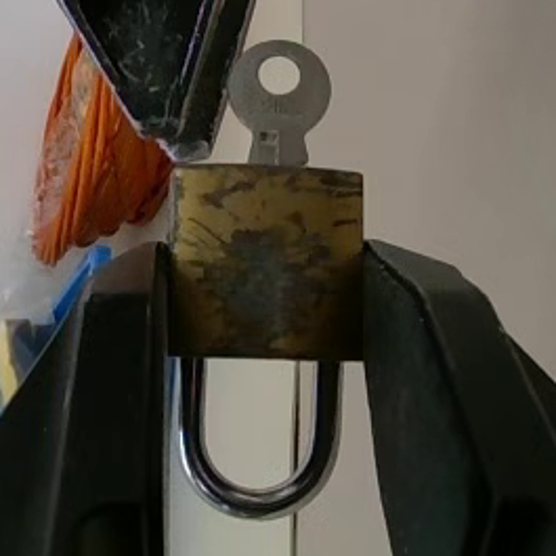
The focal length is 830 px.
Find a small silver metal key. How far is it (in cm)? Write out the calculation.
Pixel: (282, 120)
Edges: (279, 40), (279, 164)
Size in pixels = 164 - 40 = 124 px
True size: about 1.5 cm
Depth = focal length * true size / size in pixels = 830 * 1.5 / 124 = 10.0 cm
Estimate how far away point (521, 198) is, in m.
0.23
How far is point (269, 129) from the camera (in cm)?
10.3
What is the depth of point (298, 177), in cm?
9.9
